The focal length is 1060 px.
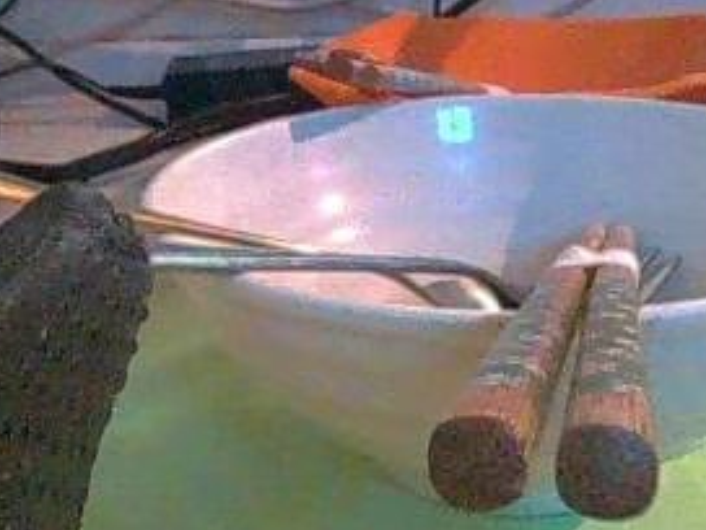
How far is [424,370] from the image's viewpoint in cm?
16.5

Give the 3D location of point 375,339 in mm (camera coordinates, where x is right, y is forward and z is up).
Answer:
(4, 164, -11)

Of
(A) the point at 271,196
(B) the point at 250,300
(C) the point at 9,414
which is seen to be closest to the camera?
(C) the point at 9,414

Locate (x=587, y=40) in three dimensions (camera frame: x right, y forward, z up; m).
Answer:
(0.111, 0.485, 0.106)

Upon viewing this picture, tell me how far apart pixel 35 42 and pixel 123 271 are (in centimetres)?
57.3

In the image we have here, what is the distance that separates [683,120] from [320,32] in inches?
13.97

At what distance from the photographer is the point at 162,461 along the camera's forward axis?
0.237 m

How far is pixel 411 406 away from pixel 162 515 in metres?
0.074

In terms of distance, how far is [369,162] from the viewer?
0.289 m

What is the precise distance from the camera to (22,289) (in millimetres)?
79

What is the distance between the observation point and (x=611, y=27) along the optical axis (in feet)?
1.585

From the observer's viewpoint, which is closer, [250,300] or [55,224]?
[55,224]

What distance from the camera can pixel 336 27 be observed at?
600 mm

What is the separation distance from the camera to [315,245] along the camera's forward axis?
0.884 feet

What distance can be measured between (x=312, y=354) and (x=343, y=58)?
0.175 m

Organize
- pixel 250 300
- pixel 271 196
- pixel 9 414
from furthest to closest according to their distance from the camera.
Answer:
pixel 271 196 → pixel 250 300 → pixel 9 414

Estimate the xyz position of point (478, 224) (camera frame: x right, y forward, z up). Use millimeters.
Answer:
(35, 291, 11)

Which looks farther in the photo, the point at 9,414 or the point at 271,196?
the point at 271,196

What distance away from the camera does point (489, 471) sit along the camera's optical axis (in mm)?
75

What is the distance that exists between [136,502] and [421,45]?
12.70 inches

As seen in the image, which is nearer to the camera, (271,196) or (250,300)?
(250,300)

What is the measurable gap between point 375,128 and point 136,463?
0.113 metres

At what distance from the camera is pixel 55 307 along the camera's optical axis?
0.274ft
